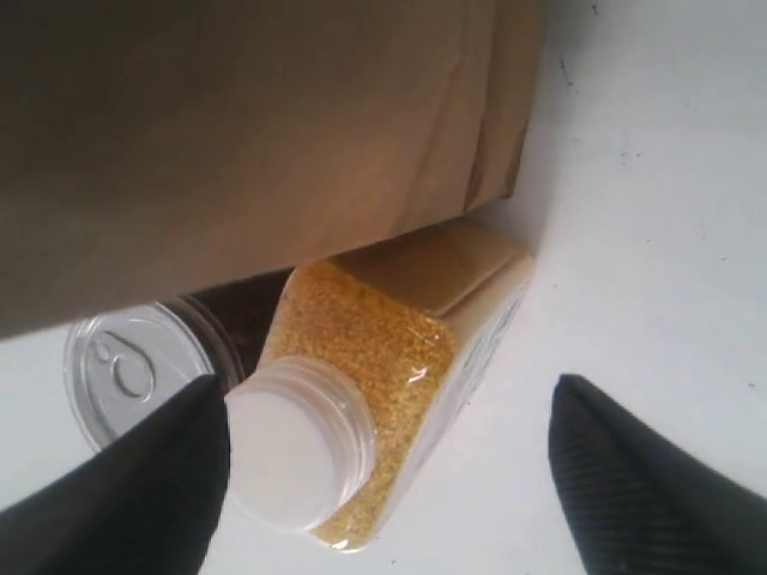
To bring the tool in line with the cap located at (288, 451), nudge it left.
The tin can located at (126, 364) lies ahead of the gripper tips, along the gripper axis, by 9 cm.
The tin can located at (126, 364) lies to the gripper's left.
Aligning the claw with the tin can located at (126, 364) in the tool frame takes 10 cm left and 4 cm down.
